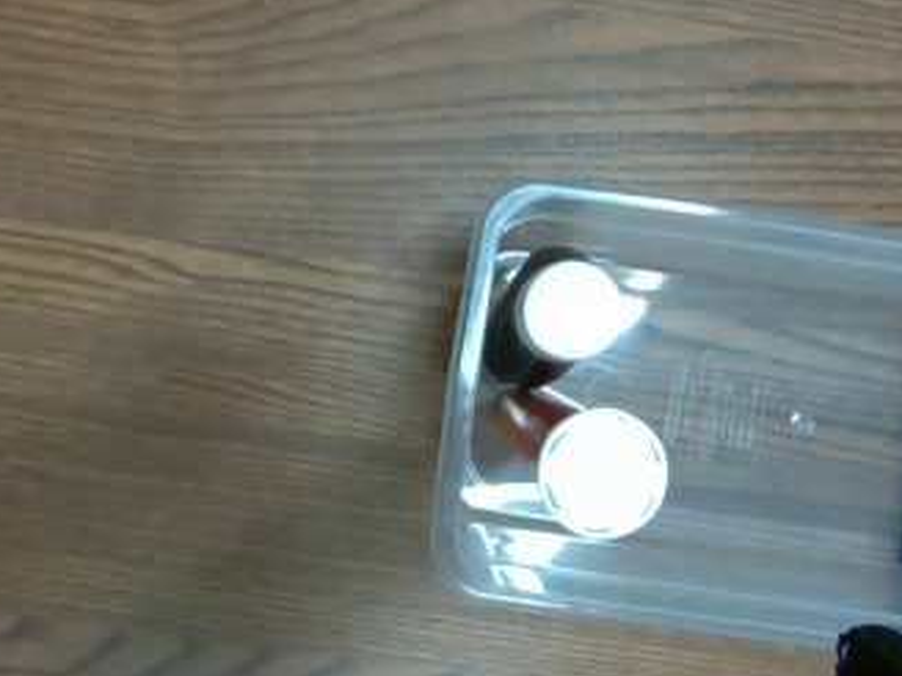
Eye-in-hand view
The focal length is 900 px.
Query: If the robot kept only the right half of the image, would the part of the container near (779, 354) still be visible?
A: no B: yes
Result: B
Query: From the viewpoint of someone looking out from the camera, is the white cap near (602, 459) on their right or left?
A: left B: right
Result: B
Query: If the robot turned its wrist camera as little as possible so that the container near (779, 354) ended up dead centre, would it turn left or right?
A: right B: left
Result: A
